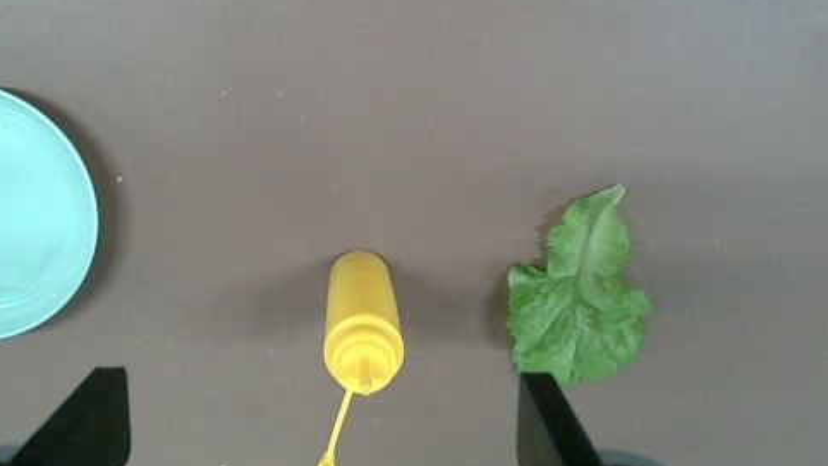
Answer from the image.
Input: how much left or right till im lined up with the leaf at x=578, y=315
Output: 0.178 metres right
Input: how much left or right till im lined up with the yellow squeeze bottle at x=363, y=344
Output: 0.007 metres right
Input: Checking: how far is the leaf at x=578, y=315 from my camera right now?
Output: about 0.531 metres
Input: The yellow squeeze bottle at x=363, y=344 — how far ahead of the fingertips along the approach axis?
Output: about 0.213 metres
